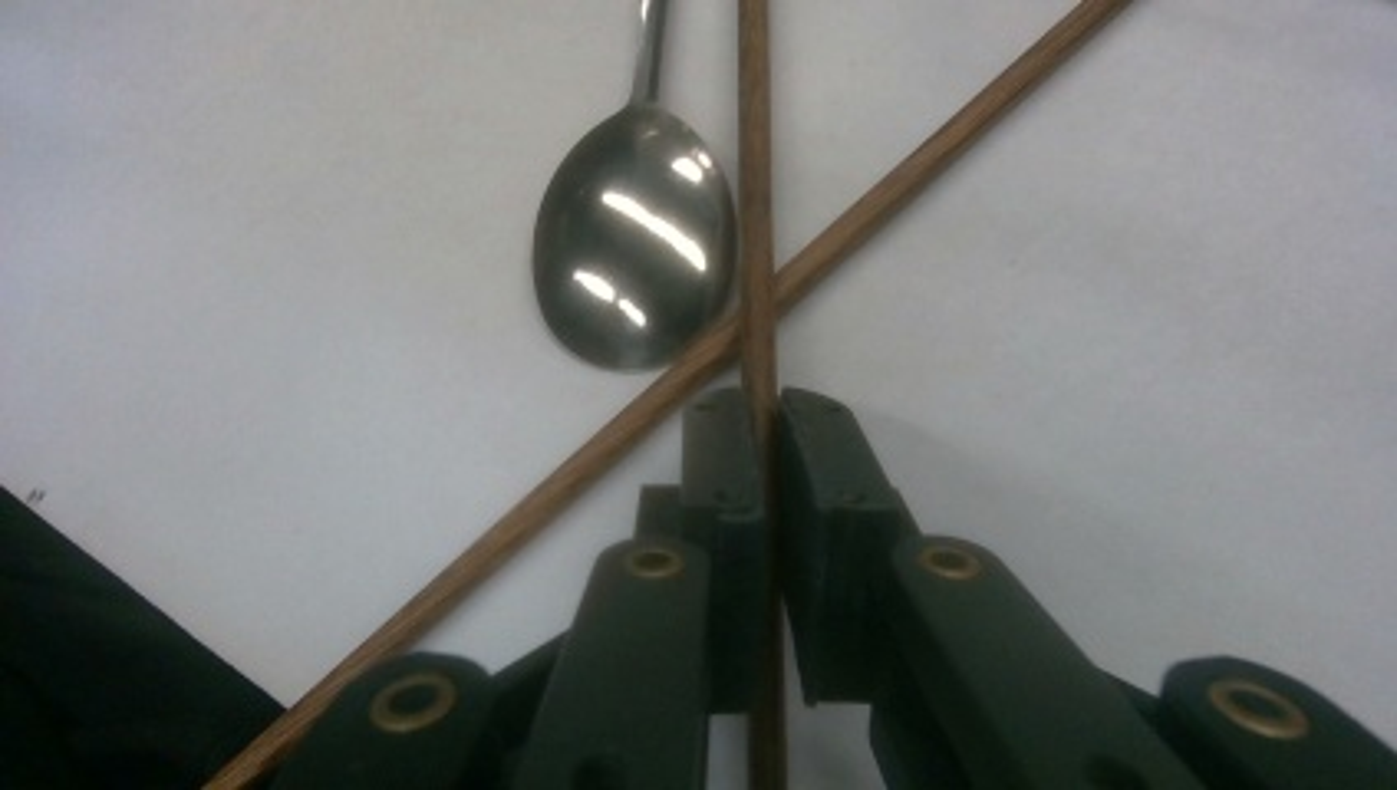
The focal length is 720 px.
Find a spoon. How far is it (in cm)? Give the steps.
Location: (634, 232)
Edge pixels: (548, 184), (726, 184)
Size in pixels = 726 − 548 = 178 px
Real size ≈ 3.3 cm
Distance = focal length × real size ÷ size in pixels = 720 × 3.3 ÷ 178 = 13.3 cm
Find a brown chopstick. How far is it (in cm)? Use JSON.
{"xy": [947, 143], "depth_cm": 13.6}
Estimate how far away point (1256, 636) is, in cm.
10.1
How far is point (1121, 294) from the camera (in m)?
0.123
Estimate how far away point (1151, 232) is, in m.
0.128
